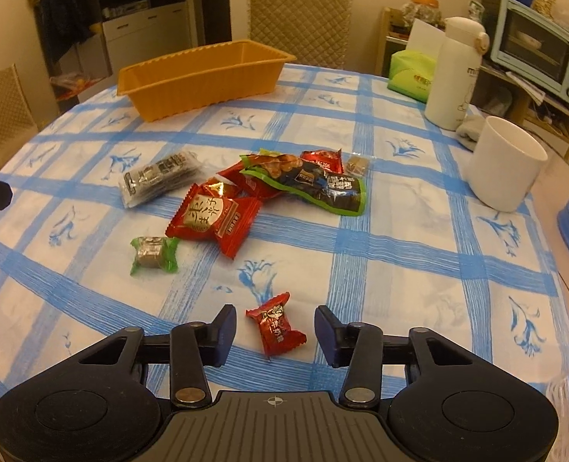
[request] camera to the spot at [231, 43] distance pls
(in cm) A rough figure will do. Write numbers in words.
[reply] Fifty centimetres.
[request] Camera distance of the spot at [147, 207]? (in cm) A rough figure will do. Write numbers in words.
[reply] Twenty-six centimetres.
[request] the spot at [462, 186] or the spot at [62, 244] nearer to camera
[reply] The spot at [62, 244].
